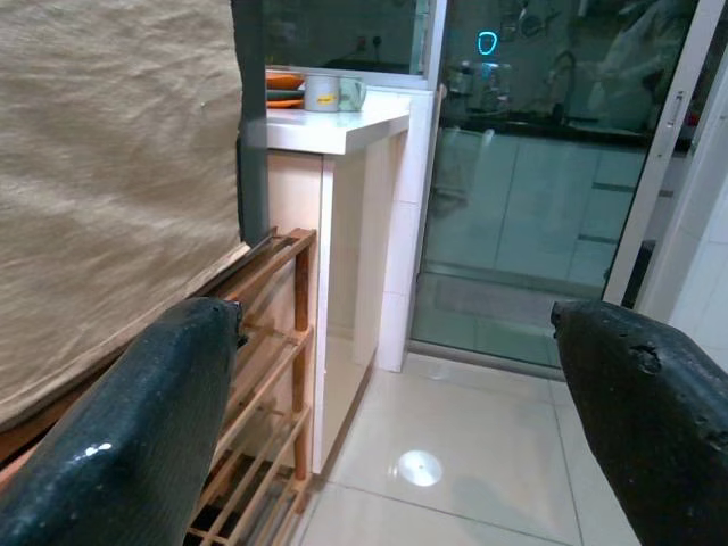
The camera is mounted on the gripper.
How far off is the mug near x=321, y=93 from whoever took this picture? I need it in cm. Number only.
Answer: 97.7
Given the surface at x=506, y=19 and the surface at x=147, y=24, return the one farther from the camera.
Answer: surface at x=506, y=19
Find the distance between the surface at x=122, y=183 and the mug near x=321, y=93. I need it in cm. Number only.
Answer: 69.9
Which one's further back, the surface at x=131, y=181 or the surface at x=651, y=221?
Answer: surface at x=651, y=221
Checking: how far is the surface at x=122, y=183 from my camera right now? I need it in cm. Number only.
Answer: 35.4
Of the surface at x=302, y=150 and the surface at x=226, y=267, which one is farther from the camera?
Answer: surface at x=302, y=150
